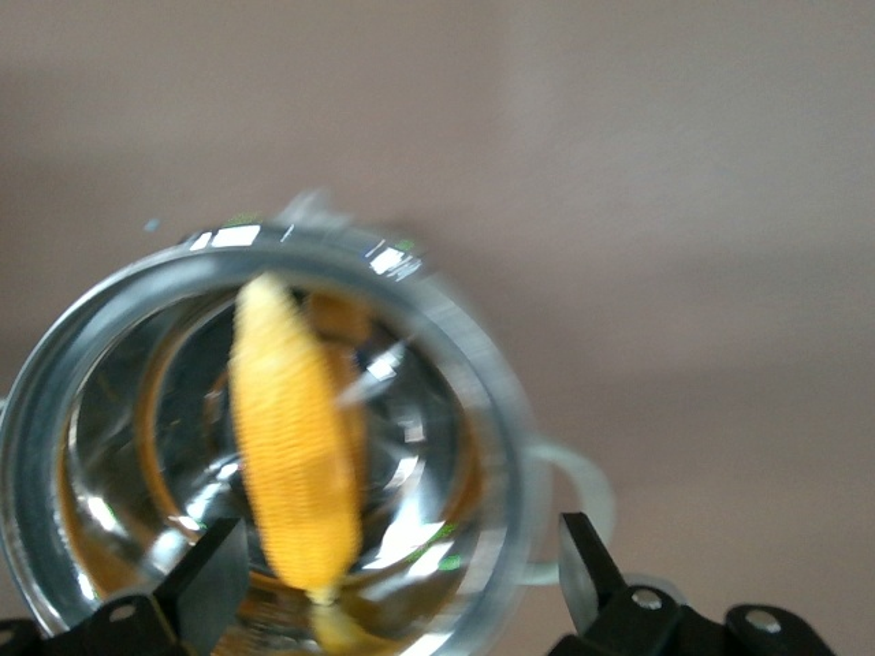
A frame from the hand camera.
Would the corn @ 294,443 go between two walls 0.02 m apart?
nope

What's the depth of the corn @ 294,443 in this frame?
roughly 0.229 m

